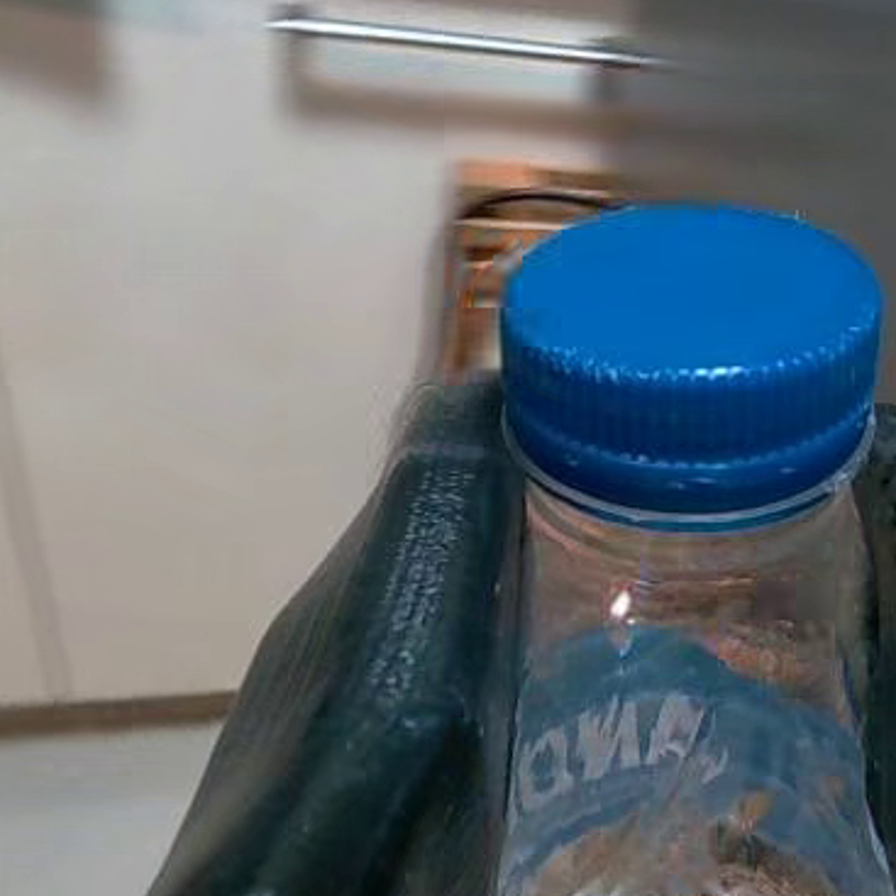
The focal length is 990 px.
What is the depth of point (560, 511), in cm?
7.4
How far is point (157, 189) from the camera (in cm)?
59.6
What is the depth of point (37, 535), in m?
0.73
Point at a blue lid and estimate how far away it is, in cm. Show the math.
Pixel: (689, 347)
Endpoints: (504, 351), (874, 369)
Size in pixels = sqrt((874 - 504)^2 + (369 - 351)^2) = 370 px
Actual size: about 2.8 cm
Distance = focal length * actual size / size in pixels = 990 * 2.8 / 370 = 7.5 cm
